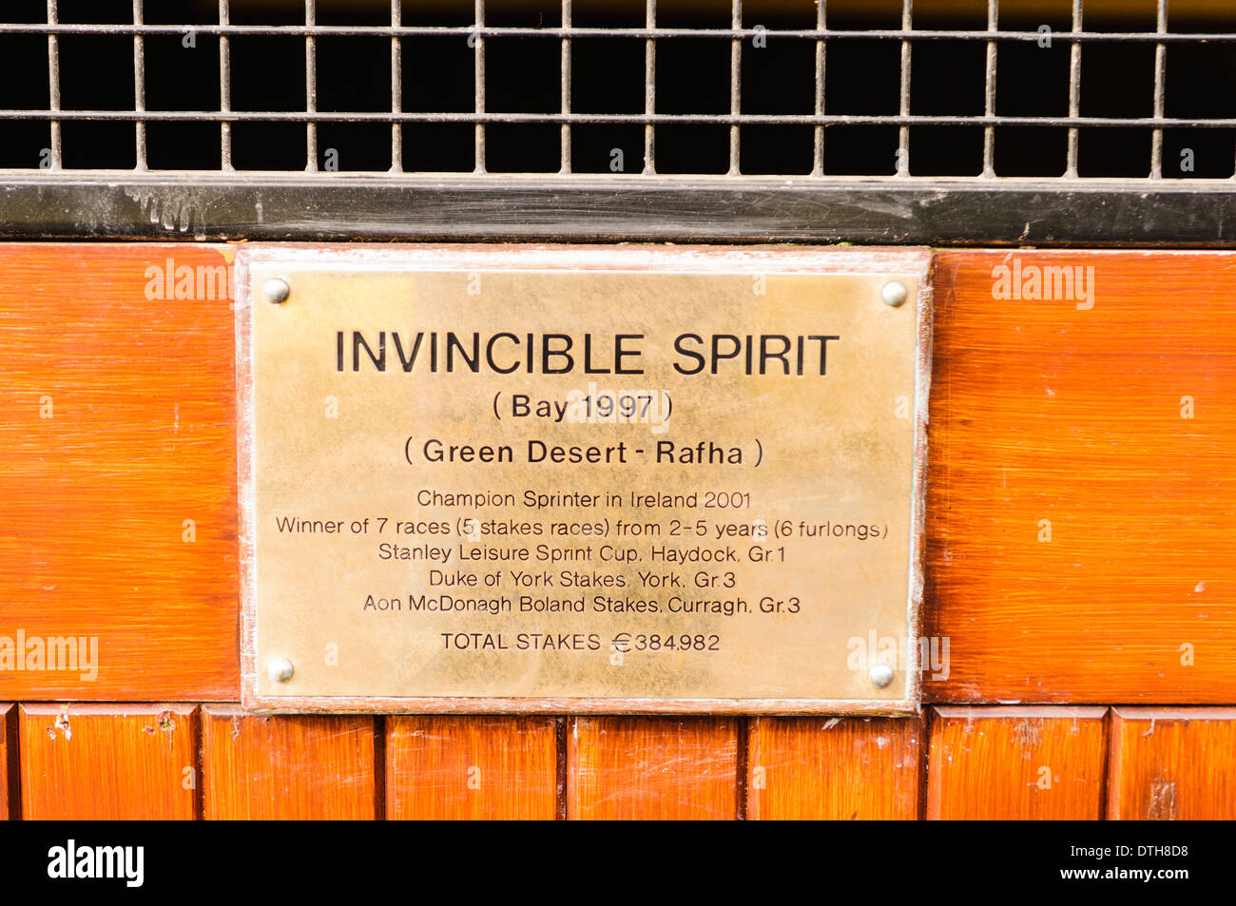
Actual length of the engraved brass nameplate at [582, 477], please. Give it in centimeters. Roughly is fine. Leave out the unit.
32
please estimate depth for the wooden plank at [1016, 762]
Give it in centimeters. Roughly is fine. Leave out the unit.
55
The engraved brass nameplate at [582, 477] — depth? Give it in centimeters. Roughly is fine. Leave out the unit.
53
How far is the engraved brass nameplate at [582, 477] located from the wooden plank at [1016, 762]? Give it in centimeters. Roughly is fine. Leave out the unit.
26
